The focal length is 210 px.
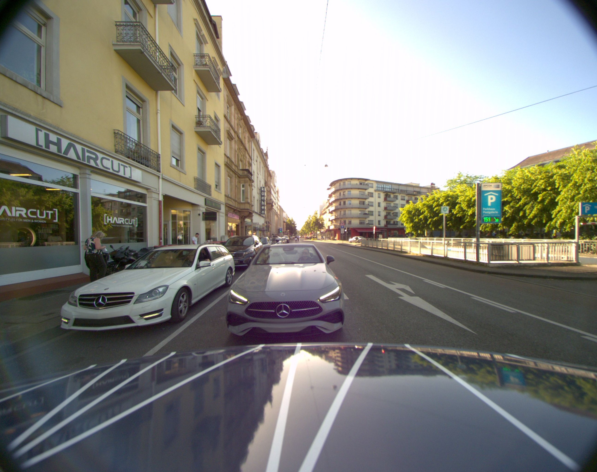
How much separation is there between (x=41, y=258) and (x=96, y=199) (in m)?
2.40

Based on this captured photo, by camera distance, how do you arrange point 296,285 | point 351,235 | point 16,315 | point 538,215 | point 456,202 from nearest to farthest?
point 296,285 < point 16,315 < point 538,215 < point 456,202 < point 351,235

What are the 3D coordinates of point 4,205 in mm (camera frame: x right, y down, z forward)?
(-11957, -1334, 8492)

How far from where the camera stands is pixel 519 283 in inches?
294

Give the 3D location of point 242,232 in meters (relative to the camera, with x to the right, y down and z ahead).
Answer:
(-6.93, -0.67, 25.60)

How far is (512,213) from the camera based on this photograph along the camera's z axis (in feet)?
62.8

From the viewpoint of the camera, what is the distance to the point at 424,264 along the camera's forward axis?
12.3 metres

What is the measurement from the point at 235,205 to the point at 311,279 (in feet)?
66.9

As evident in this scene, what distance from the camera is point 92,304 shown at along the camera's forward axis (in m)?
3.25

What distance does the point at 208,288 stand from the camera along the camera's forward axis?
5.17m

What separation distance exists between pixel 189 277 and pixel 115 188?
6.39m

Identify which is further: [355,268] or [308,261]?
[355,268]

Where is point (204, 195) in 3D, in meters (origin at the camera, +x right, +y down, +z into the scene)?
(-6.68, -3.01, 14.74)

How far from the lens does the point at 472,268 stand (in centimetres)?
994

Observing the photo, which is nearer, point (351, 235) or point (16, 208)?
point (16, 208)

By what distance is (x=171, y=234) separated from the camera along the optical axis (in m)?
13.4

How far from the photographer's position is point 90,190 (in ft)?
22.9

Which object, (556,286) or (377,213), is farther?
(377,213)

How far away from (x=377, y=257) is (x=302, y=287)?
45.0 ft

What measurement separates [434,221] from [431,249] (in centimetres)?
1854

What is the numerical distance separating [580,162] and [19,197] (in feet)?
102

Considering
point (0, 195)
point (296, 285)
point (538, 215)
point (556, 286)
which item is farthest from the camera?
point (538, 215)

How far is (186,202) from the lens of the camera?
12.7 m
